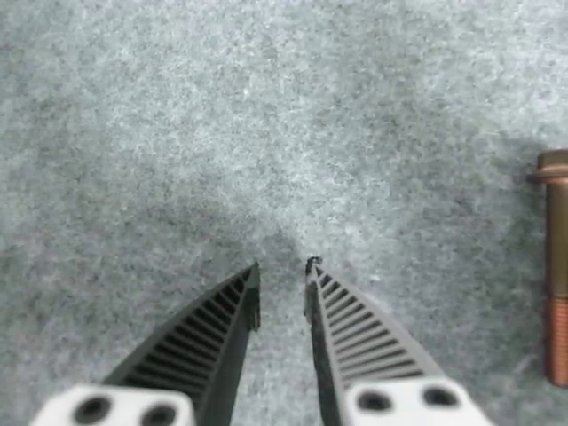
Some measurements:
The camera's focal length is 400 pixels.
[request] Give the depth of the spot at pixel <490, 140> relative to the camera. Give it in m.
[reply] about 0.138m
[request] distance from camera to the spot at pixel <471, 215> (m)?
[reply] about 0.135m
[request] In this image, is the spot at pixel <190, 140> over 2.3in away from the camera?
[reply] yes
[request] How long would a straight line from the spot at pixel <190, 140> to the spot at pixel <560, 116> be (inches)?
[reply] about 5.1in
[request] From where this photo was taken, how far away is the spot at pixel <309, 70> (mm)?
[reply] about 141mm
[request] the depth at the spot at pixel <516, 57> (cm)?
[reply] about 14.1cm
